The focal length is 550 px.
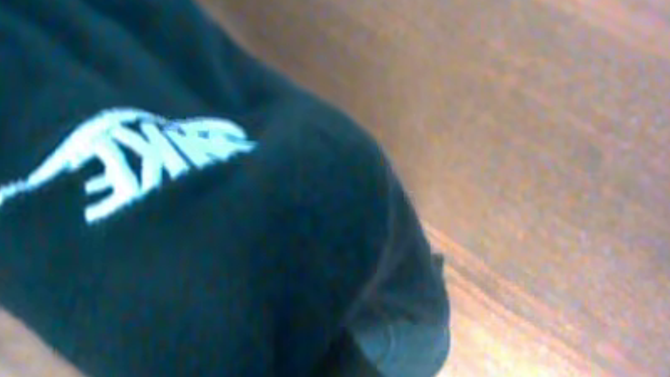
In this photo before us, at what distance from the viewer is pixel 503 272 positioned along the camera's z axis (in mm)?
473

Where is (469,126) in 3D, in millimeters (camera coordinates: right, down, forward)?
(117, -56, 497)

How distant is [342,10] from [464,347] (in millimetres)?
316

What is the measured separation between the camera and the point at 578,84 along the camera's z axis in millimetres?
507

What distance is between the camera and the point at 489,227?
1.576 ft

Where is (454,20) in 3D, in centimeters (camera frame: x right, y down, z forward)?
(11.1, -15.8, 51.6)

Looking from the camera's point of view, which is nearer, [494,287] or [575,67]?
[494,287]

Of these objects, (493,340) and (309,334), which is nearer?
(309,334)

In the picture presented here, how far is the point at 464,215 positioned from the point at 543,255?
0.069m

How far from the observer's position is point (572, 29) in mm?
517

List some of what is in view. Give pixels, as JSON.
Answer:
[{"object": "white logo", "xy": [128, 163]}]

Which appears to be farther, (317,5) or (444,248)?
(317,5)

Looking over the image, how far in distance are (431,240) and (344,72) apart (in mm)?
168

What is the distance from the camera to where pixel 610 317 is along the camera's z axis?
0.469 meters

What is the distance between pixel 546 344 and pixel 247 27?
1.234 ft

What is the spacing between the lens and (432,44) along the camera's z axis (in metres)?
0.511

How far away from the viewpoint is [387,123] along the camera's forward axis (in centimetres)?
49.5

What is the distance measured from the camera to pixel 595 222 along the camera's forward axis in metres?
0.484
